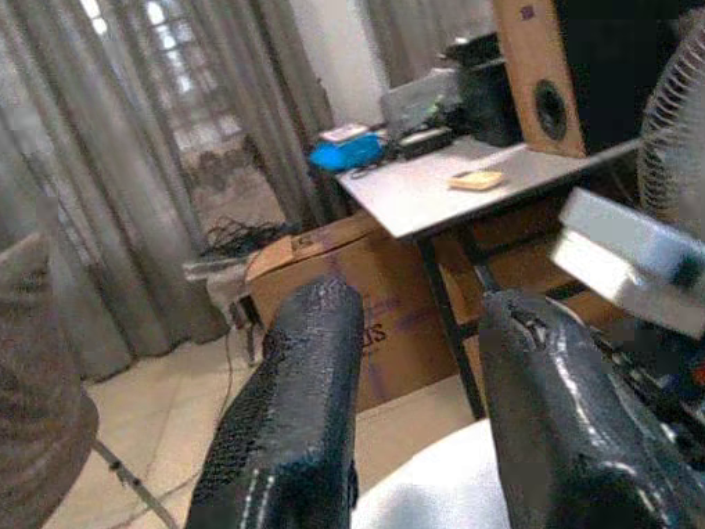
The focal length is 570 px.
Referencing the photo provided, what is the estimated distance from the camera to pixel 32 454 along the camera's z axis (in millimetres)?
1068

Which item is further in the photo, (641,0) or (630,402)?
(641,0)

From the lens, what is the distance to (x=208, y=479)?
2.40 inches

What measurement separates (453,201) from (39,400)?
2.791 ft

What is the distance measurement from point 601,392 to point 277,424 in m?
0.038

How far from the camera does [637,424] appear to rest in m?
0.061

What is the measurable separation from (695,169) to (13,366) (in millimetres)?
1088

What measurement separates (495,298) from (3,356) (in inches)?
43.16

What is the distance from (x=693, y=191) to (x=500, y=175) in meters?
0.366

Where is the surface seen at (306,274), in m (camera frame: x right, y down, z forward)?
(-0.122, 0.028, 1.523)

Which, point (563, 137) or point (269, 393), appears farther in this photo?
point (563, 137)

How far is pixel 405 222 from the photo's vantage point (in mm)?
957

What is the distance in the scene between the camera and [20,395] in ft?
3.370

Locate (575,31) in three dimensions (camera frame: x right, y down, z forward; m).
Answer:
(0.349, -0.365, 0.867)

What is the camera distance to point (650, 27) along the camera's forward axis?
88.0 cm

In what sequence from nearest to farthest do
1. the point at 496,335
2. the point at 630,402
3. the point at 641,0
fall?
the point at 630,402 < the point at 496,335 < the point at 641,0

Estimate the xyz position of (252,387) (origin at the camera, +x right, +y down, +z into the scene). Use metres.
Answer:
(-0.012, 0.015, 0.071)

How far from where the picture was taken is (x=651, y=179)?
2.316 feet

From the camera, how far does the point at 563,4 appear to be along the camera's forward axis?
0.857 meters

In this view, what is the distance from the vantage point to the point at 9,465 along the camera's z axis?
3.345ft

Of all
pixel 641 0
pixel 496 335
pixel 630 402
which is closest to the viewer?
pixel 630 402

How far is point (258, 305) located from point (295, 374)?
4.953ft

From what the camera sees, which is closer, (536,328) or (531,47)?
(536,328)
